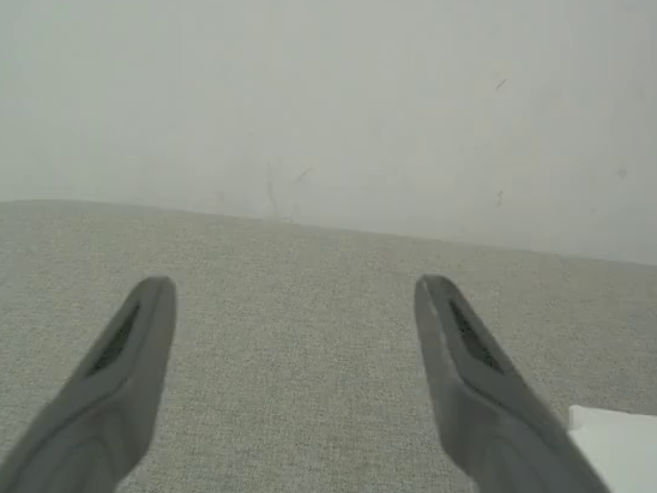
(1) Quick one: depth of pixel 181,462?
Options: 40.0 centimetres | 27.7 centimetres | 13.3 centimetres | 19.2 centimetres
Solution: 27.7 centimetres
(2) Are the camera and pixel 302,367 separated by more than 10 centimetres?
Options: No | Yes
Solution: Yes
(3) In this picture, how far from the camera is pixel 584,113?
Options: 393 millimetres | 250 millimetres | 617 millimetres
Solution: 617 millimetres
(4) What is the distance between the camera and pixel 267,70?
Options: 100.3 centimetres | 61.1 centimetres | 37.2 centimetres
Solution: 61.1 centimetres
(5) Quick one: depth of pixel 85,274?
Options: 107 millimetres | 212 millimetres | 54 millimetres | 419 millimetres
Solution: 419 millimetres
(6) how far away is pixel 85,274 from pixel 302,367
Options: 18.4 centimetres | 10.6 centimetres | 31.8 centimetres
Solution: 18.4 centimetres
